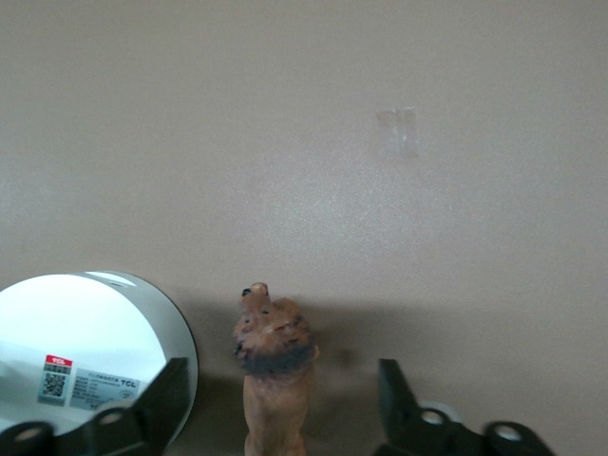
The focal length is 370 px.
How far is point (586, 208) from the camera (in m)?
0.204
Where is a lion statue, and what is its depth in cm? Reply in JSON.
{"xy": [276, 381], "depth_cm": 14.4}
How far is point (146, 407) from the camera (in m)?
0.116
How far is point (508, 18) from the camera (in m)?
0.214
